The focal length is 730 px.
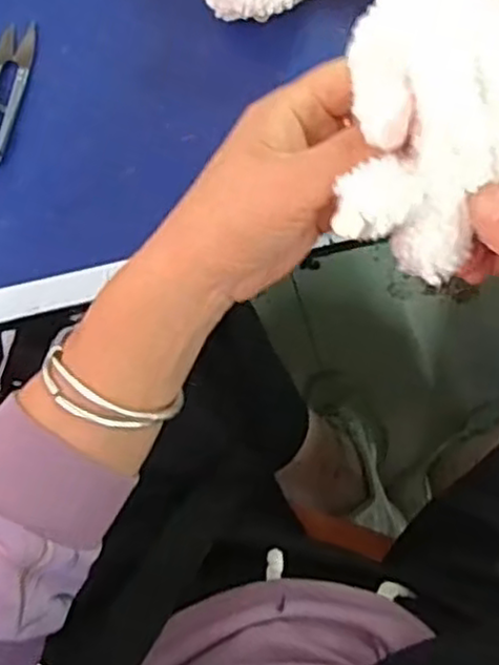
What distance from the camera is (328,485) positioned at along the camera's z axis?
0.753 m

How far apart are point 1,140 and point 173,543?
0.272 metres

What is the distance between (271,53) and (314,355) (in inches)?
20.90

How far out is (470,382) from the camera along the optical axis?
92.2 cm

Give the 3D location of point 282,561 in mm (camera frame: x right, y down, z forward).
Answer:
(20, 137, 462)

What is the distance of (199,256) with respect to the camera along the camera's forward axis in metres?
0.315

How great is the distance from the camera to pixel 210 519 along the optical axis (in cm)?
49.5

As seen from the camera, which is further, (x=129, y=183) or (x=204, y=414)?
(x=204, y=414)

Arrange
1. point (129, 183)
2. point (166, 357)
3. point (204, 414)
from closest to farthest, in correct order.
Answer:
point (166, 357)
point (129, 183)
point (204, 414)

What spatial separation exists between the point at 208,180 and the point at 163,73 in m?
0.163

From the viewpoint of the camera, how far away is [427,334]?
0.951m

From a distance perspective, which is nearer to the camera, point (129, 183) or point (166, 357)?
point (166, 357)

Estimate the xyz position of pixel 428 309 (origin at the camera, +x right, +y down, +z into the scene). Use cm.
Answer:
(23.4, -3.2, 95.1)

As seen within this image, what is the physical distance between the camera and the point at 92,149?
17.08 inches

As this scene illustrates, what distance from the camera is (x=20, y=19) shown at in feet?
1.504

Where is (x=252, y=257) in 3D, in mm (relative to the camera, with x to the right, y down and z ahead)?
(2, -34, 321)

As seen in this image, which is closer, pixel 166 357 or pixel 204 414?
pixel 166 357

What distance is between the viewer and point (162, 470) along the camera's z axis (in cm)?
53.4

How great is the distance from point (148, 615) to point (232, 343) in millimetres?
257

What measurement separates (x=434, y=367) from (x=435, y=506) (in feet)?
1.278

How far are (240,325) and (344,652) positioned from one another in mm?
317

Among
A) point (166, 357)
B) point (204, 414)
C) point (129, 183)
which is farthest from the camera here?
point (204, 414)

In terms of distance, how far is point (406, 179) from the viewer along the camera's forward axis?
11.53 inches
